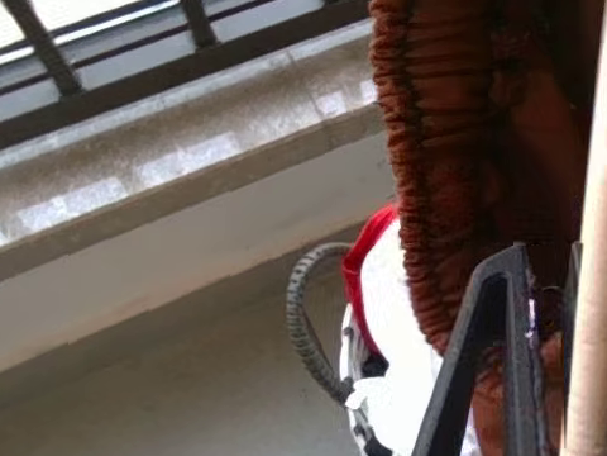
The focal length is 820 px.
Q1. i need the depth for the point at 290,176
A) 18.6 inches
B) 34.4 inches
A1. B

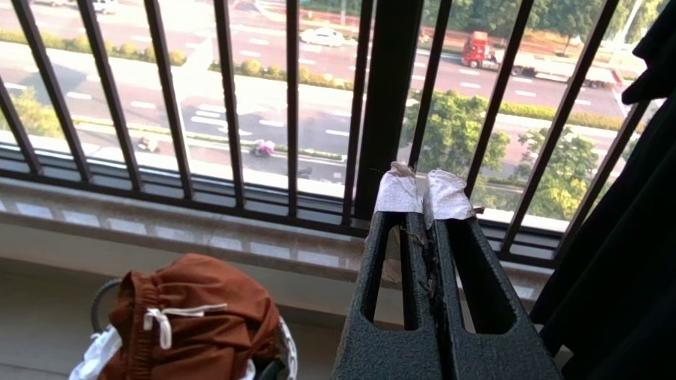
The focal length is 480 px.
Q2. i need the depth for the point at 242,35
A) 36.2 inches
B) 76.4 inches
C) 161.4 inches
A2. A

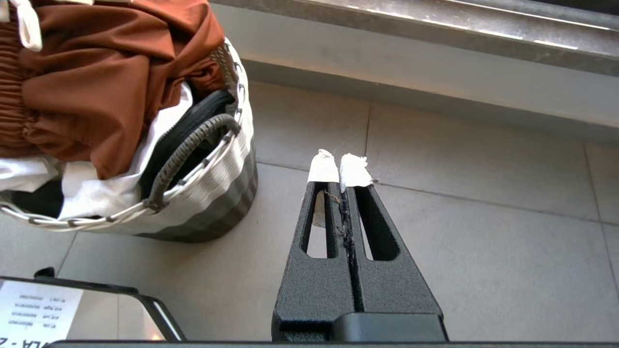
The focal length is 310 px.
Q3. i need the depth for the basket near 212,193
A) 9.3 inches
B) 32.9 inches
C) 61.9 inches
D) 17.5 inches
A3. D

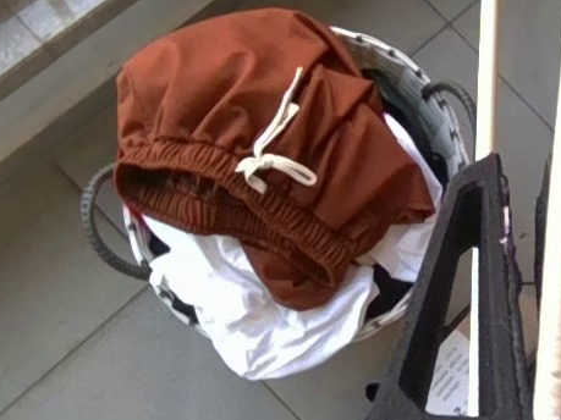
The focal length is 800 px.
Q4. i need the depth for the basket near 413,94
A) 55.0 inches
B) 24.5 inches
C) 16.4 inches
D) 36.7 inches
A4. D

